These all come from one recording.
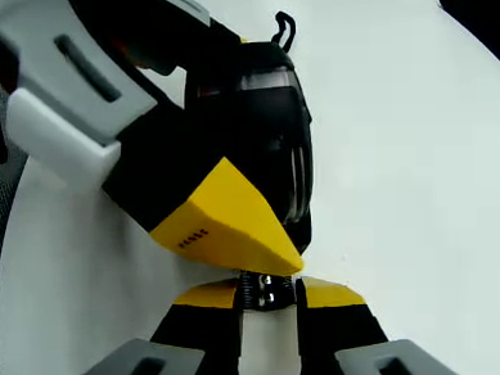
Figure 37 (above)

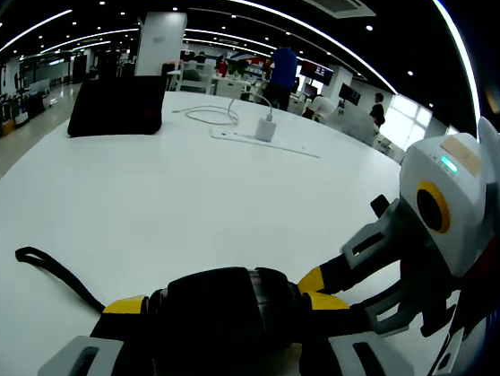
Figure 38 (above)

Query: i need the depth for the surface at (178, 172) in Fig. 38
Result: 0.27 m
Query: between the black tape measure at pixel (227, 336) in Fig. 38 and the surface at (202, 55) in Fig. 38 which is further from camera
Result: the surface at (202, 55) in Fig. 38
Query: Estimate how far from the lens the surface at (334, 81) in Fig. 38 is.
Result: 5.12 m
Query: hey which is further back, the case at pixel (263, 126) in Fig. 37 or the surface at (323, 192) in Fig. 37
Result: the surface at (323, 192) in Fig. 37
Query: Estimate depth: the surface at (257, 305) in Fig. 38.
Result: 0.06 m
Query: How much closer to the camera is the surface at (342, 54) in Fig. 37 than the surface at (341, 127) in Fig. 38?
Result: 1.14 m
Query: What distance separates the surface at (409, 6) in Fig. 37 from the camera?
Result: 0.30 m
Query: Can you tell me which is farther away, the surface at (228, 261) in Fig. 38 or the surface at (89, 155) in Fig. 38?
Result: the surface at (89, 155) in Fig. 38
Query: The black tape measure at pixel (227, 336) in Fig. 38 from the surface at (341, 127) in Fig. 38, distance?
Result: 1.61 m
